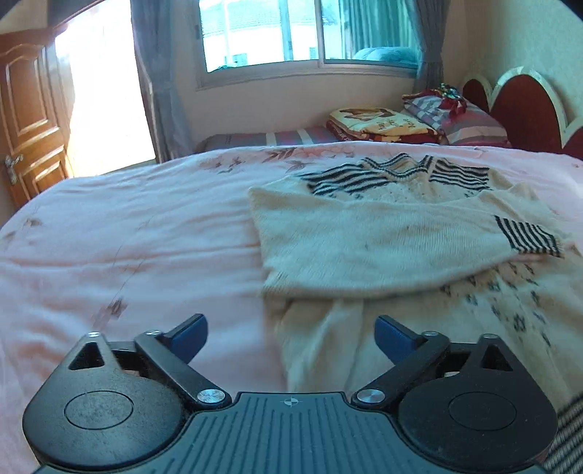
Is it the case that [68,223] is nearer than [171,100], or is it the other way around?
[68,223]

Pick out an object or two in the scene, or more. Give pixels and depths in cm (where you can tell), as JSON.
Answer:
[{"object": "red scalloped headboard", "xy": [525, 109]}, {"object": "cream knit sweater", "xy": [383, 237], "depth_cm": 25.9}, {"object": "striped mattress", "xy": [262, 139], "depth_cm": 157.4}, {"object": "pink bedspread", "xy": [128, 237], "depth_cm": 30.6}, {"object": "wooden door", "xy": [29, 120]}]

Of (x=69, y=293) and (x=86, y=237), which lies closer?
(x=69, y=293)

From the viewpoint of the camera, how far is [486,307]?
0.184m

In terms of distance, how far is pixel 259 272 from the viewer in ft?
0.797

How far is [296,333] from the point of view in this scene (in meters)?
0.187

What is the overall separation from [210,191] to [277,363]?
0.287 metres

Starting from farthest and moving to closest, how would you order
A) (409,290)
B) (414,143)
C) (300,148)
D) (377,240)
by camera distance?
1. (414,143)
2. (300,148)
3. (377,240)
4. (409,290)

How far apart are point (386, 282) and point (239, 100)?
175.9 centimetres

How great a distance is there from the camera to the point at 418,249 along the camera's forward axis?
0.241m

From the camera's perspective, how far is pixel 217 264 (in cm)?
25.6

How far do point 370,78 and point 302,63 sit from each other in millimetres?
481

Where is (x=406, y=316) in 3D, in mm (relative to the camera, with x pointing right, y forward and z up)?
(88, 195, -48)

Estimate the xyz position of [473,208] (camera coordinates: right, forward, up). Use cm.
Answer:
(23.4, 29.3, 5.9)

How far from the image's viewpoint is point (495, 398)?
0.050 m

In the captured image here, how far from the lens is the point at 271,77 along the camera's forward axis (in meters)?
1.512

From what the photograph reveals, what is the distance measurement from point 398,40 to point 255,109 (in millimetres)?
1454

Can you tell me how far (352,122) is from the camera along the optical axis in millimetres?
1360
